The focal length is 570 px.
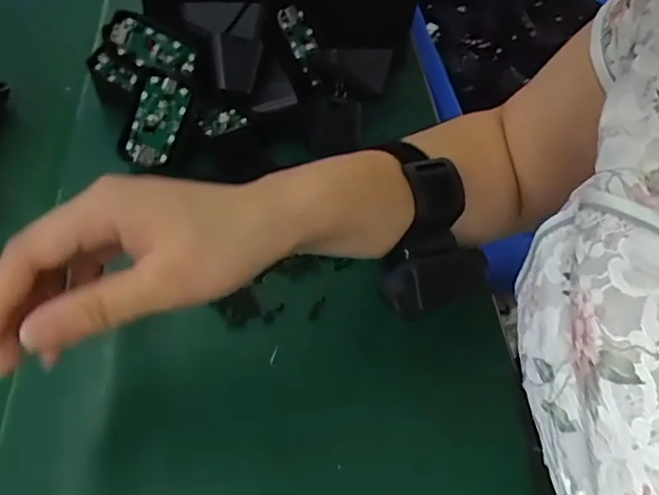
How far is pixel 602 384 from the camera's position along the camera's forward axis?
7.27 inches

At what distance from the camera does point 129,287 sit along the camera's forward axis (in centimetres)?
22.5

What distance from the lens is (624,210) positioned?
19.0cm

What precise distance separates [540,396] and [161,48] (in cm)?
35.6

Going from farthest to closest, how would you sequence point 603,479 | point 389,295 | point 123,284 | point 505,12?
point 505,12 → point 389,295 → point 123,284 → point 603,479

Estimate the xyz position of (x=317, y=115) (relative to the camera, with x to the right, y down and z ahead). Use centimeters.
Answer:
(-0.9, -10.3, 44.2)

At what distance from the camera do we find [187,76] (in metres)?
0.431

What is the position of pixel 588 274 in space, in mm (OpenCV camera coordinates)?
(89, 9, 196)

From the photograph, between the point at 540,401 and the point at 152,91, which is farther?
the point at 152,91

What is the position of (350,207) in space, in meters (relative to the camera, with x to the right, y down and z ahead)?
(0.011, -0.020, 0.281)

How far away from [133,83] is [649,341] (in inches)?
15.41

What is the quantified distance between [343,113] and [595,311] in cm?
30.1

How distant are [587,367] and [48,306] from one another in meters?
0.197

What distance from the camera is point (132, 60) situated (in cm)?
42.9

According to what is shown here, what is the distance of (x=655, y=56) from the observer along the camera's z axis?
0.692 ft

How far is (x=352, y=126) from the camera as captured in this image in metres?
0.458

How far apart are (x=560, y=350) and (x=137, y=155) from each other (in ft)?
1.033

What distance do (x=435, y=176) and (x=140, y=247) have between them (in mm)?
162

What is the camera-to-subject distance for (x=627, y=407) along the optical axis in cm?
17.8

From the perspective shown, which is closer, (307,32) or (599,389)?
(599,389)

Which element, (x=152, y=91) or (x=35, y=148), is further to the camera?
(x=35, y=148)

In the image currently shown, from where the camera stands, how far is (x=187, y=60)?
426mm

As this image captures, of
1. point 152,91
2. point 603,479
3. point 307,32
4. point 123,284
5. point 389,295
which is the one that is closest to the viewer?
point 603,479
